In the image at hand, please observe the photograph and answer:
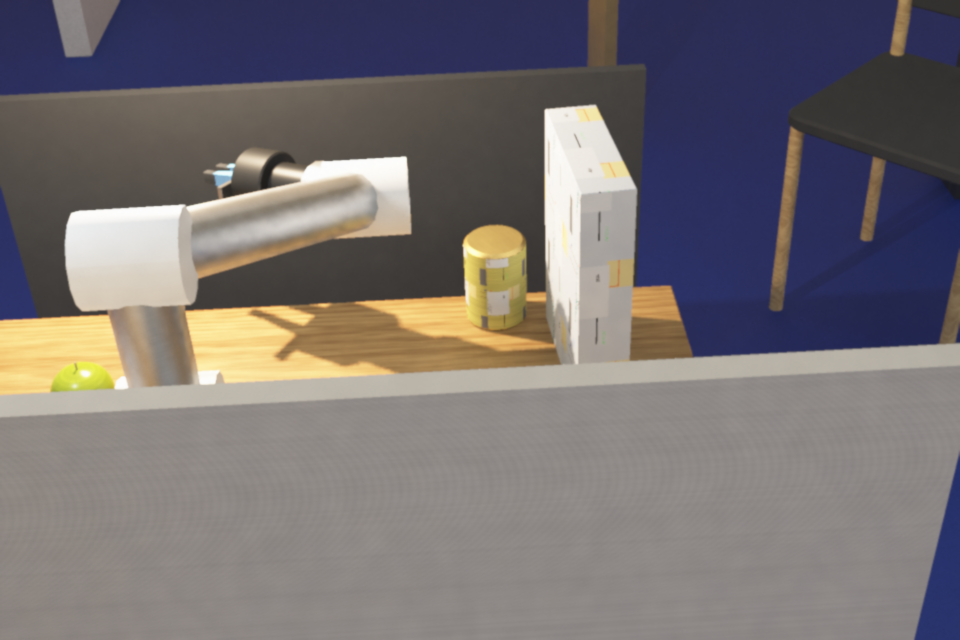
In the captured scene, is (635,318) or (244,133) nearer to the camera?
(635,318)

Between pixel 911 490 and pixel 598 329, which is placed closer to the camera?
pixel 911 490

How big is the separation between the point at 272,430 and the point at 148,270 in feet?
1.339

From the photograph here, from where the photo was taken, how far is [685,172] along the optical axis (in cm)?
325.9

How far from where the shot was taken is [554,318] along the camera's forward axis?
4.925ft

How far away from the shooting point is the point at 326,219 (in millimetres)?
1300

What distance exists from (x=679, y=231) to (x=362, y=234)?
172.0 cm

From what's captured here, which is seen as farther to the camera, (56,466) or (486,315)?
(486,315)

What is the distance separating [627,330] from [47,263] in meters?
1.000

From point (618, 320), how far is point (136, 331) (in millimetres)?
503

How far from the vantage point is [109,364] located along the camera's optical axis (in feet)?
4.979

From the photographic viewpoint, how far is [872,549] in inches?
30.60

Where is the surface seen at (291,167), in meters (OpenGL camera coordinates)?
(-0.216, 0.175, -1.456)

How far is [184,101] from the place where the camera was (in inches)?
70.35

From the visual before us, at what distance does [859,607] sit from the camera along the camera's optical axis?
80.7 cm

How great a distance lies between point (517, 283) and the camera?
151.6cm

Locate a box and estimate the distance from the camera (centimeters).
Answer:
(588, 238), 128.0 centimeters

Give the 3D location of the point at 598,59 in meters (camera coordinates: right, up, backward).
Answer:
(0.318, 0.698, -3.410)
